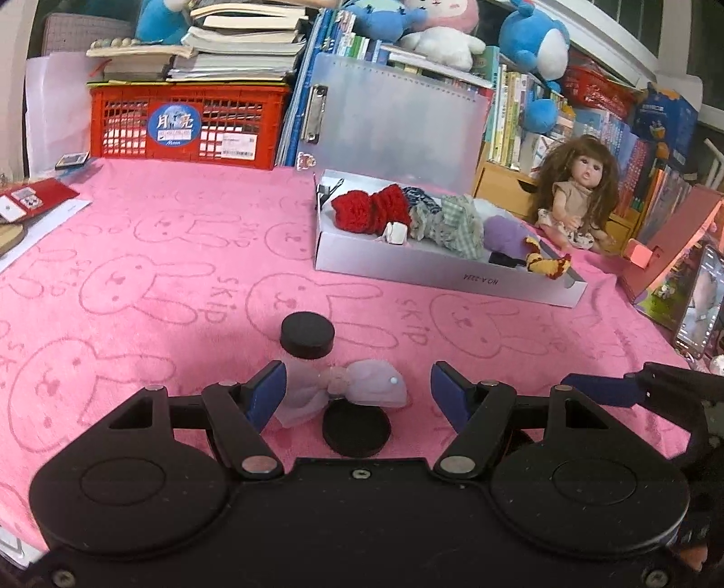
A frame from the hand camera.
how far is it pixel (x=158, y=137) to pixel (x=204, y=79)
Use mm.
138 millimetres
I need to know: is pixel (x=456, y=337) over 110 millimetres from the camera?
yes
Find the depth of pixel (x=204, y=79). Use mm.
410 millimetres
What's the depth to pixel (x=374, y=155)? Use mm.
545 millimetres
